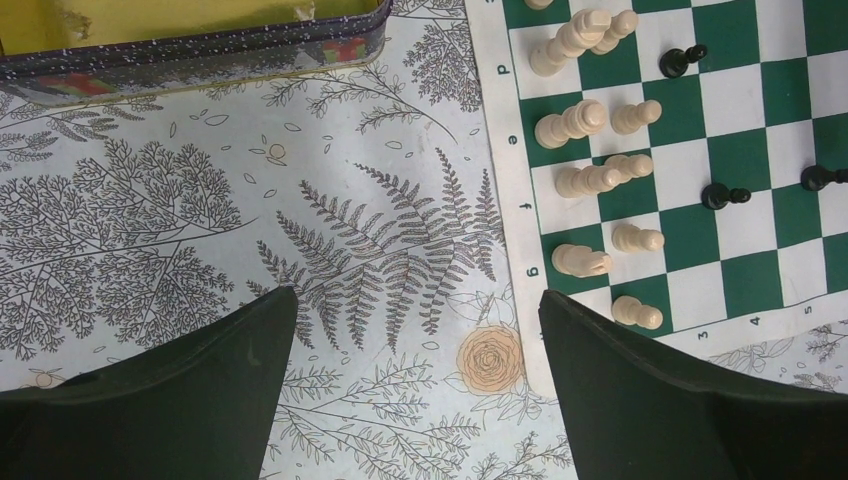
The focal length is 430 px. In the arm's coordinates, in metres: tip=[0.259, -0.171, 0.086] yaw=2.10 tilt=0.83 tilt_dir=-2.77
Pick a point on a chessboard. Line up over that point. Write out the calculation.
Chessboard: pixel (743, 280)
Spot straight below the gripper: (396, 272)
Gap right in the picture: about 0.213 m
Gap up in the picture: about -0.010 m
Picture right, in the arm's axes = (cos(yaw), sin(yaw)) = (cos(2.10), sin(2.10)) = (-0.505, 0.863)
Picture up, in the arm's axes = (-sin(yaw), cos(yaw)) = (-0.863, -0.505)
Move = gap right * picture right + gap up * picture up = 0.213 * (-0.505, 0.863) + (-0.010) * (-0.863, -0.505) = (-0.099, 0.189) m
Goal = tip + move = (0.259, -0.171) + (-0.099, 0.189) = (0.160, 0.018) m
Distance to move = sqrt((-0.099)^2 + 0.189^2) = 0.213 m
Lined up before moving (within 0.02 m)? 0.213 >= 0.02, so no
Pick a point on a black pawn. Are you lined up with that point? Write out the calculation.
Black pawn: pixel (675, 60)
Spot straight below the gripper: (396, 272)
Gap right in the picture: about 0.154 m
Gap up in the picture: about 0.116 m
Picture right, in the arm's axes = (cos(yaw), sin(yaw)) = (cos(2.10), sin(2.10)) = (-0.505, 0.863)
Picture up, in the arm's axes = (-sin(yaw), cos(yaw)) = (-0.863, -0.505)
Move = gap right * picture right + gap up * picture up = 0.154 * (-0.505, 0.863) + 0.116 * (-0.863, -0.505) = (-0.178, 0.074) m
Goal = tip + move = (0.259, -0.171) + (-0.178, 0.074) = (0.081, -0.097) m
Distance to move = sqrt((-0.178)^2 + 0.074^2) = 0.193 m
Lined up (within 0.02 m)? 0.193 >= 0.02, so no
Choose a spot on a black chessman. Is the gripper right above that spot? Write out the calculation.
Black chessman: pixel (817, 177)
Spot straight below the gripper: (396, 272)
Gap right in the picture: about 0.252 m
Gap up in the picture: about 0.053 m
Picture right, in the arm's axes = (cos(yaw), sin(yaw)) = (cos(2.10), sin(2.10)) = (-0.505, 0.863)
Picture up, in the arm's axes = (-sin(yaw), cos(yaw)) = (-0.863, -0.505)
Move = gap right * picture right + gap up * picture up = 0.252 * (-0.505, 0.863) + 0.053 * (-0.863, -0.505) = (-0.173, 0.191) m
Goal = tip + move = (0.259, -0.171) + (-0.173, 0.191) = (0.086, 0.020) m
Distance to move = sqrt((-0.173)^2 + 0.191^2) = 0.258 m
Lined up (within 0.02 m)? 0.258 >= 0.02, so no
